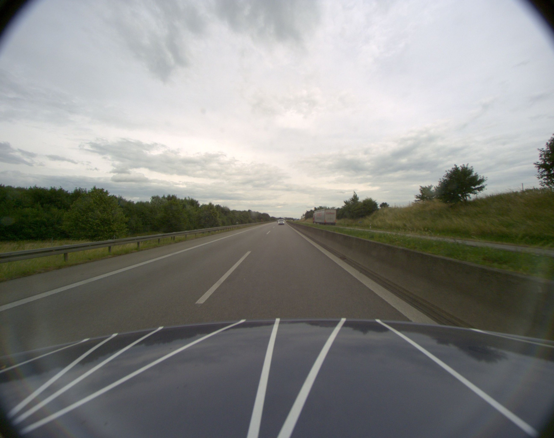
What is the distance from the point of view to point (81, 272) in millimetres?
6809

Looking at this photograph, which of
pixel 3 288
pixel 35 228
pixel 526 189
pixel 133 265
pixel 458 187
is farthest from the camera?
pixel 35 228

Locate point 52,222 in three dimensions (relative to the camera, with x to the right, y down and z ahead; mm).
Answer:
(-39087, 316, 33634)

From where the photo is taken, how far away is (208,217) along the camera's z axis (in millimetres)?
47504

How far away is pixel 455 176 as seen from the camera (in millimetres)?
25880

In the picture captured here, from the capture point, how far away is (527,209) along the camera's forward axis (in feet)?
59.6

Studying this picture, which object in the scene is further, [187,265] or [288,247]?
[288,247]

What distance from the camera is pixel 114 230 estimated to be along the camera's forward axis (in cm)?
2127

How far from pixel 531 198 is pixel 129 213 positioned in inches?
2467

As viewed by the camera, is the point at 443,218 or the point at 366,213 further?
the point at 366,213

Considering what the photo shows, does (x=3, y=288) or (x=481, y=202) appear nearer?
(x=3, y=288)

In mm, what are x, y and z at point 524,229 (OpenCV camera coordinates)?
(19872, 662, 15693)

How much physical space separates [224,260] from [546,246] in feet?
70.1

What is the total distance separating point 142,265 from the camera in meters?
7.84

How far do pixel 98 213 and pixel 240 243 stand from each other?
1687cm

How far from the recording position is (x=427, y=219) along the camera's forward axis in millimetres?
28501

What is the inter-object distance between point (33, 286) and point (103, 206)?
64.5 ft

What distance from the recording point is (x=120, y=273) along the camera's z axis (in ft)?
21.5

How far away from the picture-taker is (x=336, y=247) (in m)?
8.97

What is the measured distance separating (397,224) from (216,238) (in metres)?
29.7

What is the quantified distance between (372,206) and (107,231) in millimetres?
52631

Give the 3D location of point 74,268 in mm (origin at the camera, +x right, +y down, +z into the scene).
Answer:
(-7766, 1797, 7413)

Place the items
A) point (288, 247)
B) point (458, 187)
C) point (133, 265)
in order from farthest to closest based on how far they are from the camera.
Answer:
point (458, 187) > point (288, 247) > point (133, 265)
